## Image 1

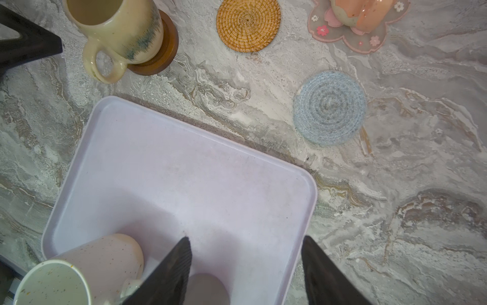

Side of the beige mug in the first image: left.
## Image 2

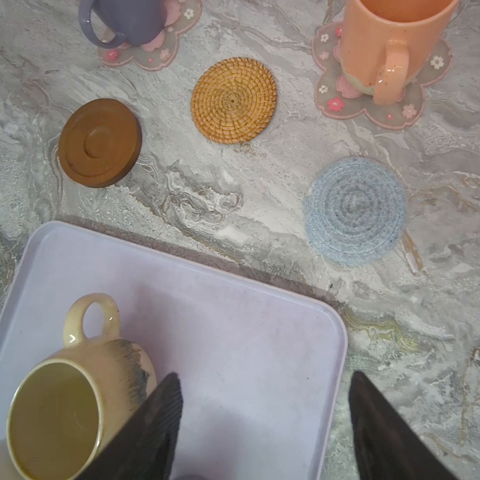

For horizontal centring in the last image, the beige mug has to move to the right.
